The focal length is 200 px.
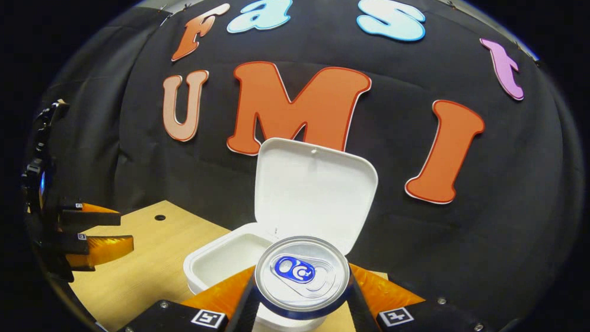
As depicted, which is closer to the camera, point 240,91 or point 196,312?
point 196,312

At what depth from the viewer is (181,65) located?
51.6cm

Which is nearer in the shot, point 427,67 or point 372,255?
point 427,67

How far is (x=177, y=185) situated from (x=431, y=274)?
1.098 metres

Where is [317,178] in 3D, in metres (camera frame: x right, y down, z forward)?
(0.032, 0.020, 0.268)

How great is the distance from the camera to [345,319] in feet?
1.102

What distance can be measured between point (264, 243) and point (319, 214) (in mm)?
133

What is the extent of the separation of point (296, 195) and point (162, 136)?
28.08 inches

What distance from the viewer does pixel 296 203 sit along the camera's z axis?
29.3cm

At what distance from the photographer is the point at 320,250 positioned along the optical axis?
11.6 centimetres

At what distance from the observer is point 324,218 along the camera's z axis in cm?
27.4

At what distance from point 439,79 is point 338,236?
0.446m

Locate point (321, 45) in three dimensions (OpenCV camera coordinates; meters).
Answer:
(0.060, -0.333, 0.368)

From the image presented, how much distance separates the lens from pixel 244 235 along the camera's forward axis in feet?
1.033

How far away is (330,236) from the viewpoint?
0.273 m

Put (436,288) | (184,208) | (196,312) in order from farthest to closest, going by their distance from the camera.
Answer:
(184,208) > (436,288) > (196,312)

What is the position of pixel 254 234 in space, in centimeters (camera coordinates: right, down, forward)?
(-7.6, 14.1, 32.2)

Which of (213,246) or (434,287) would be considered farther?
(434,287)

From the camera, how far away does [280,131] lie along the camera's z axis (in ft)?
1.534

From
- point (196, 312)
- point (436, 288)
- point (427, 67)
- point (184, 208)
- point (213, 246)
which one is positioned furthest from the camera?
point (184, 208)

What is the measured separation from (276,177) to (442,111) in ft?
1.314

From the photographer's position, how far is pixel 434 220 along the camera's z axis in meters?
0.401

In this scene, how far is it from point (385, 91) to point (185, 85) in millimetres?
615
